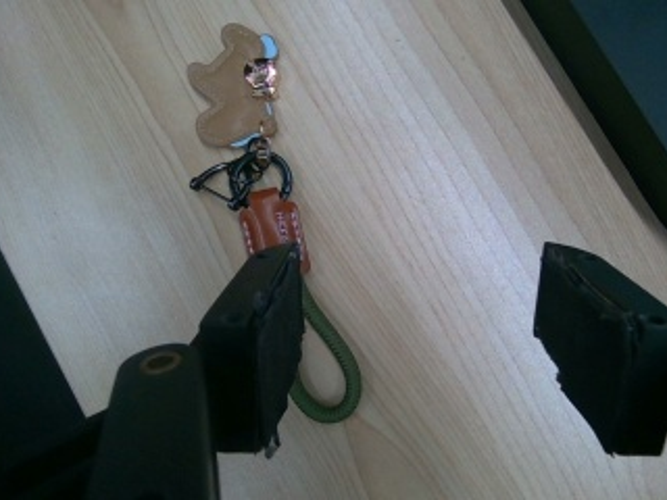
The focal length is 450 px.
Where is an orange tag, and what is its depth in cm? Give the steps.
Location: (269, 217)
Edges: (245, 241), (301, 227)
Size in the image = √((301 - 245)² + (241 - 227)²) = 58 px
Physical size ≈ 2.5 cm
Distance = focal length · physical size / size in the image = 450 · 2.5 / 58 = 19.4 cm
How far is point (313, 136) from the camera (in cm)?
20.7
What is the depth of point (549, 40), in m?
0.209
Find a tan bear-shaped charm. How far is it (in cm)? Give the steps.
Location: (236, 80)
Edges: (192, 85), (274, 85)
Size in the image = 274 - 192 = 82 px
Physical size ≈ 3.8 cm
Distance = focal length · physical size / size in the image = 450 · 3.8 / 82 = 20.9 cm
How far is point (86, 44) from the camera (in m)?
0.210
